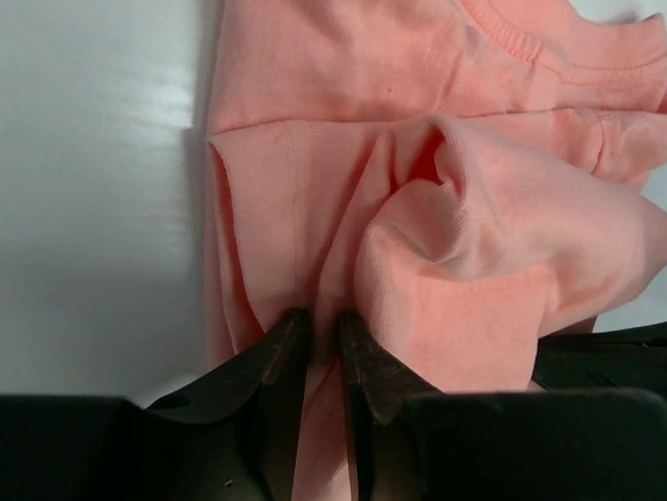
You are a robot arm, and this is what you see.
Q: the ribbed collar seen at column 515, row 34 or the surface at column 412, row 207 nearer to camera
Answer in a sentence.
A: Of the ribbed collar seen at column 515, row 34 and the surface at column 412, row 207, the camera is closer to the surface at column 412, row 207.
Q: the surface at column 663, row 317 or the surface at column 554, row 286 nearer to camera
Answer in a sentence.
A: Of the surface at column 663, row 317 and the surface at column 554, row 286, the camera is closer to the surface at column 554, row 286.
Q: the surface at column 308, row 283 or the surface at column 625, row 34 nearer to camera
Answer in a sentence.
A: Of the surface at column 308, row 283 and the surface at column 625, row 34, the camera is closer to the surface at column 308, row 283.
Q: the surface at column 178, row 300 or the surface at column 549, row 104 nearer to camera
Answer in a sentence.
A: Of the surface at column 178, row 300 and the surface at column 549, row 104, the camera is closer to the surface at column 178, row 300.
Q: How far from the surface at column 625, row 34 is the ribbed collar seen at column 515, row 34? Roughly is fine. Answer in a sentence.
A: The actual distance between the ribbed collar seen at column 515, row 34 and the surface at column 625, row 34 is close to 3 inches.
